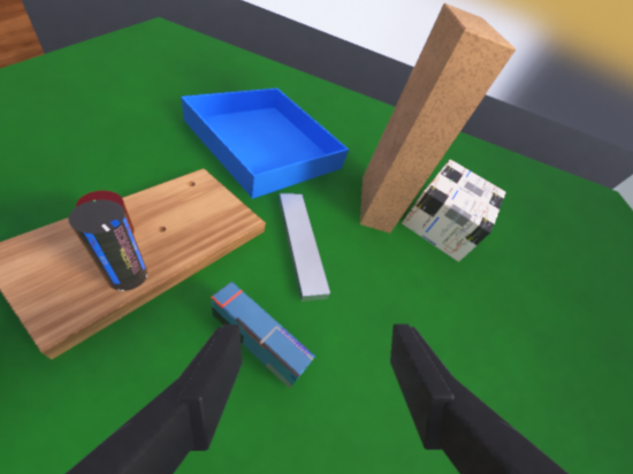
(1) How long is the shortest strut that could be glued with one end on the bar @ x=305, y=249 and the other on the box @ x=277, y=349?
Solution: 1.4 inches
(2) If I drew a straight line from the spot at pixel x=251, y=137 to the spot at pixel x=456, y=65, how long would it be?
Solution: 8.6 inches
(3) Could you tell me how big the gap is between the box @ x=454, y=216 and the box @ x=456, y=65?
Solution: 0.5 inches
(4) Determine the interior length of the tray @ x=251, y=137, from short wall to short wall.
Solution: 5.2 inches
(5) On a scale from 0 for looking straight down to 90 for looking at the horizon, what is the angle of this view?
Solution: 43°
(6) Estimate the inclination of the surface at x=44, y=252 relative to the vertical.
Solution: 90°
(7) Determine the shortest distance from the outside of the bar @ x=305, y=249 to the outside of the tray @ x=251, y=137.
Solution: 0.5 inches
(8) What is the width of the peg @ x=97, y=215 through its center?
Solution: 0.9 inches
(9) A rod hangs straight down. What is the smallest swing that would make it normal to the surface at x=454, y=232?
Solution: 90°
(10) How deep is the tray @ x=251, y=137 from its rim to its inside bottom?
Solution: 0.9 inches
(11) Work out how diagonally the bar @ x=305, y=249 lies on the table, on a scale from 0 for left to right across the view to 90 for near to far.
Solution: 77°
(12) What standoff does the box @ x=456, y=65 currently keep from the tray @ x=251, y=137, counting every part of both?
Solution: 1.1 inches
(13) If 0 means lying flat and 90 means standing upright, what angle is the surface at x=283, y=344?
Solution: 0°
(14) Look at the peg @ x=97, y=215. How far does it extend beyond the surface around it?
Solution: 2.1 inches
